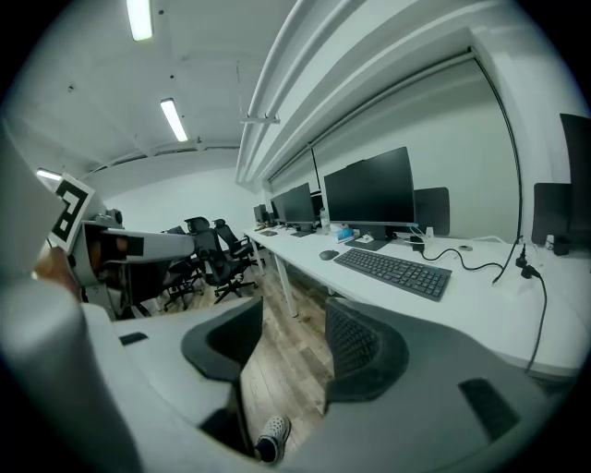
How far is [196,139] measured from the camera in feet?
7.96

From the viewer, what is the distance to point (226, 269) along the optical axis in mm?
1475

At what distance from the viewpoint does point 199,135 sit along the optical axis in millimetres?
2631

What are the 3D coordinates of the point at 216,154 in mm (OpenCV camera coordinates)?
(-2156, -2106, 3264)

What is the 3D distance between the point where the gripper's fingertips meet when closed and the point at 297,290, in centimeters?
169.3

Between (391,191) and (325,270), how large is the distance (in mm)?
439

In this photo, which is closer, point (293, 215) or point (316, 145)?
point (293, 215)

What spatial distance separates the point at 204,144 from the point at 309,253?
409.9 centimetres

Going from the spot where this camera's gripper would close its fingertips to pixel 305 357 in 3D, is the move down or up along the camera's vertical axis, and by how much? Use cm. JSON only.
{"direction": "down", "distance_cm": 85.0}

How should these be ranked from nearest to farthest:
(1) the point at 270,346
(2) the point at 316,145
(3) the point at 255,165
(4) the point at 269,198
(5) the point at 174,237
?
1. (5) the point at 174,237
2. (1) the point at 270,346
3. (2) the point at 316,145
4. (3) the point at 255,165
5. (4) the point at 269,198

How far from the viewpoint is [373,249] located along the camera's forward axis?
61.2cm

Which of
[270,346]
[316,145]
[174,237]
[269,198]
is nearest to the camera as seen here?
[174,237]

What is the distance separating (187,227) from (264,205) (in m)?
1.49

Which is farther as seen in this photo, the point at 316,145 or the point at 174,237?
the point at 316,145

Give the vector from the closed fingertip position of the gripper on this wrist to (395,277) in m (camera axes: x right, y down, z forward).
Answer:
(0.308, 0.085, 0.250)

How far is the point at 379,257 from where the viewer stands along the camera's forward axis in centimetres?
48.7

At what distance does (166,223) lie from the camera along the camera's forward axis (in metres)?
2.75

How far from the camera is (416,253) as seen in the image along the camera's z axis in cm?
47.2

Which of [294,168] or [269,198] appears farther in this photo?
[269,198]

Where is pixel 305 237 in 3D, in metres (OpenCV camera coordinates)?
(0.083, 0.053, 1.165)

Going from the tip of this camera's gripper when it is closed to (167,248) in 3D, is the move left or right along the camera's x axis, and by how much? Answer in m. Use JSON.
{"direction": "left", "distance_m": 0.134}

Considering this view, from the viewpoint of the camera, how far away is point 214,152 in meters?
3.24

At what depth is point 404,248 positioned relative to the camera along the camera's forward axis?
55.0cm

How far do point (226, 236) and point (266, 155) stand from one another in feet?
5.31

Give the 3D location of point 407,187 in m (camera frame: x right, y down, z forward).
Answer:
(0.443, -0.172, 0.452)

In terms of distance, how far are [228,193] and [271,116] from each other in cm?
266.3

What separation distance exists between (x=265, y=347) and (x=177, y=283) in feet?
5.12
